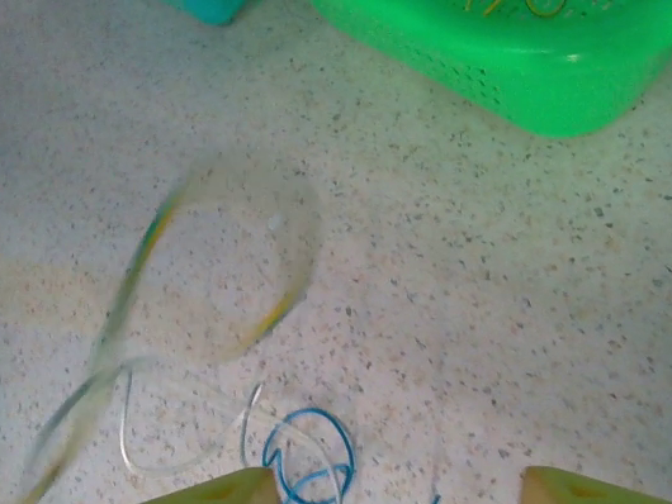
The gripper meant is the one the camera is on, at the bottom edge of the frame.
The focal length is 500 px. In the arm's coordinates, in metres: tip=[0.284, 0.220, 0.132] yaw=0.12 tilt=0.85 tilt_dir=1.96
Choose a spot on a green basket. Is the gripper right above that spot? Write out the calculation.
Green basket: at (564, 72)
Where the gripper would land: (484, 492)
Error right in the picture ≈ 0.044 m
Error up in the picture ≈ 0.115 m
Picture right, in the arm's axes = (cos(yaw), sin(yaw)) = (cos(0.12), sin(0.12)) = (0.993, 0.120)
Picture up, in the arm's axes = (-sin(yaw), cos(yaw)) = (-0.120, 0.993)
Move = error right · picture right + error up · picture up = 0.044 · (0.993, 0.120) + 0.115 · (-0.120, 0.993) = (0.030, 0.119) m
New position = tip + move = (0.284, 0.220) + (0.030, 0.119) = (0.314, 0.339) m
Length of the move = √(0.030² + 0.119²) = 0.123 m
Lined up (within 0.02 m)? 0.123 ≥ 0.02, so no
